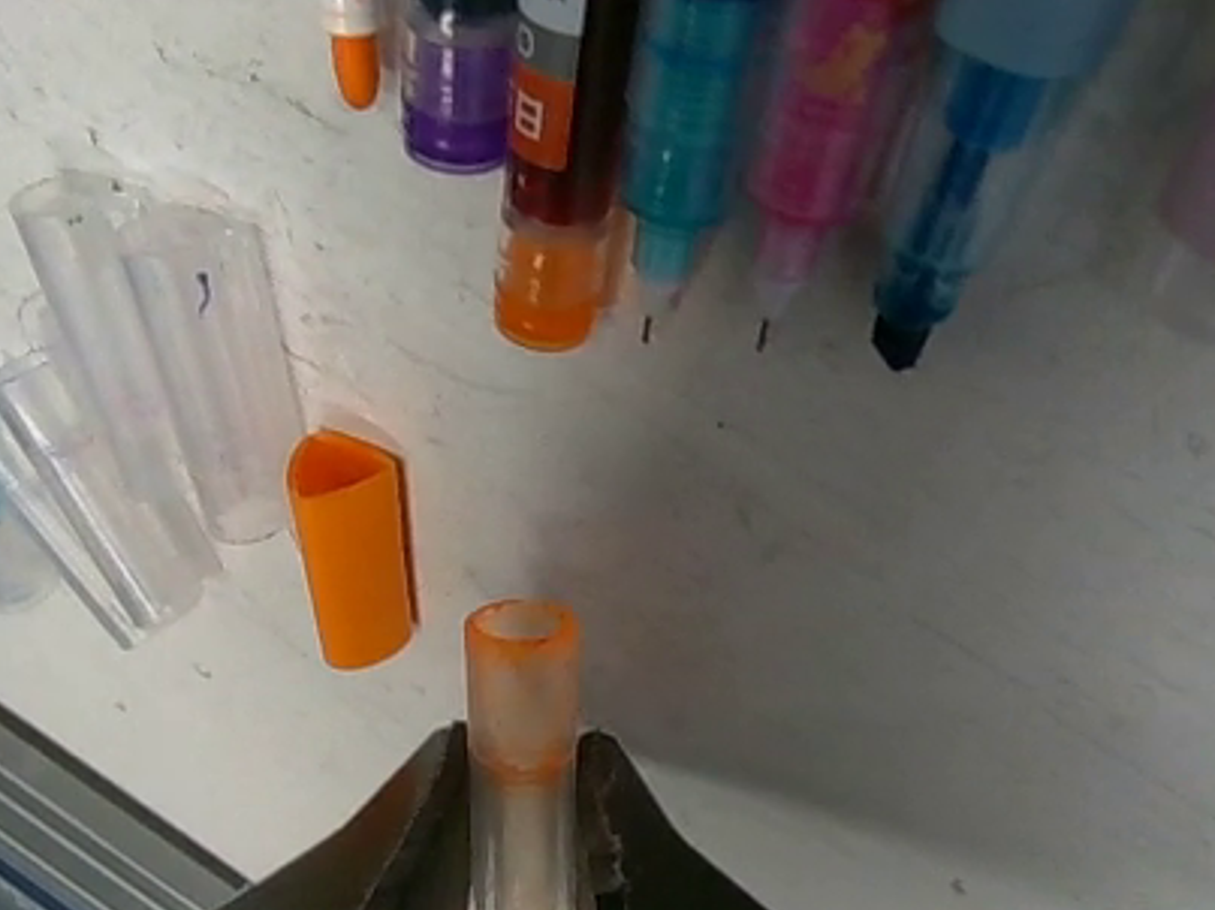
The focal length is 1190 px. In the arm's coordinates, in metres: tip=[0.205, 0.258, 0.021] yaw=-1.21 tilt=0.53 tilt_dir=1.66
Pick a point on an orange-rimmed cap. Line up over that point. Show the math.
Orange-rimmed cap: at (526, 676)
Spot straight below the gripper: (523, 760)
Offset right in the image ≈ 0.004 m
Offset up in the image ≈ 0.022 m
Image right, in the arm's axes = (cos(yaw), sin(yaw)) = (cos(-1.21), sin(-1.21)) = (0.353, -0.936)
Image up, in the arm's axes = (-sin(yaw), cos(yaw)) = (0.936, 0.353)
Move = offset right × image right + offset up × image up = 0.004 × (0.353, -0.936) + 0.022 × (0.936, 0.353) = (0.022, 0.004) m
New position = tip + move = (0.205, 0.258) + (0.022, 0.004) = (0.227, 0.262) m
Distance to move = √(0.022² + 0.004²) = 0.022 m
Already lined up (within 0.02 m)? 0.022 ≥ 0.02, so no
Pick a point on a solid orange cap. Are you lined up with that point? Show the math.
Solid orange cap: at (351, 546)
Spot straight below the gripper: (523, 760)
Offset right in the image ≈ -0.024 m
Offset up in the image ≈ 0.025 m
Image right, in the arm's axes = (cos(yaw), sin(yaw)) = (cos(-1.21), sin(-1.21)) = (0.353, -0.936)
Image up, in the arm's axes = (-sin(yaw), cos(yaw)) = (0.936, 0.353)
Move = offset right × image right + offset up × image up = -0.024 × (0.353, -0.936) + 0.025 × (0.936, 0.353) = (0.015, 0.031) m
New position = tip + move = (0.205, 0.258) + (0.015, 0.031) = (0.220, 0.289) m
Distance to move = √(0.015² + 0.031²) = 0.034 m
Lined up (within 0.02 m)? 0.034 ≥ 0.02, so no
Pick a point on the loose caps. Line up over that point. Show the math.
Loose caps: at (122, 372)
Spot straight below the gripper: (523, 760)
Offset right in the image ≈ -0.054 m
Offset up in the image ≈ 0.041 m
Image right, in the arm's axes = (cos(yaw), sin(yaw)) = (cos(-1.21), sin(-1.21)) = (0.353, -0.936)
Image up, in the arm's axes = (-sin(yaw), cos(yaw)) = (0.936, 0.353)
Move = offset right × image right + offset up × image up = -0.054 × (0.353, -0.936) + 0.041 × (0.936, 0.353) = (0.019, 0.065) m
New position = tip + move = (0.205, 0.258) + (0.019, 0.065) = (0.224, 0.323) m
Distance to move = √(0.019² + 0.065²) = 0.068 m
Already lined up (within 0.02 m)? 0.068 ≥ 0.02, so no
